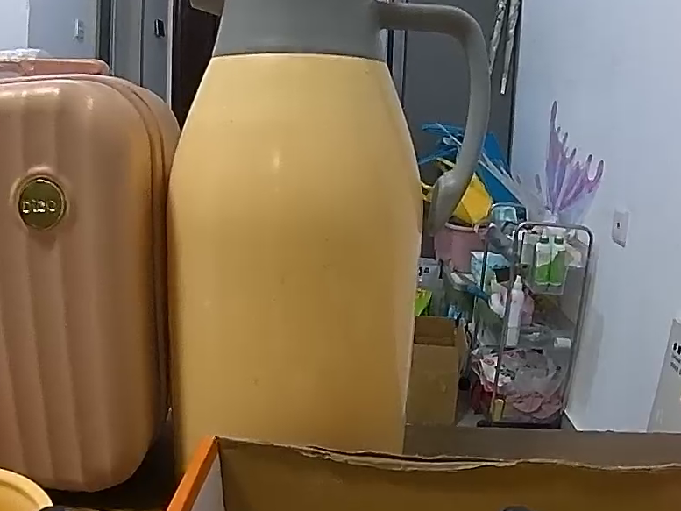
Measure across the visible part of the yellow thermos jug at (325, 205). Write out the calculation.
Actual span ≈ 14.8 cm
Edge pixels: (170, 189), (447, 219)
Span in pixels = √((447 - 170)² + (219 - 189)²) = 279 px
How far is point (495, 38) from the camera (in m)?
2.491
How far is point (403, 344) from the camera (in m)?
0.359
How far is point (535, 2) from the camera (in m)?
2.214
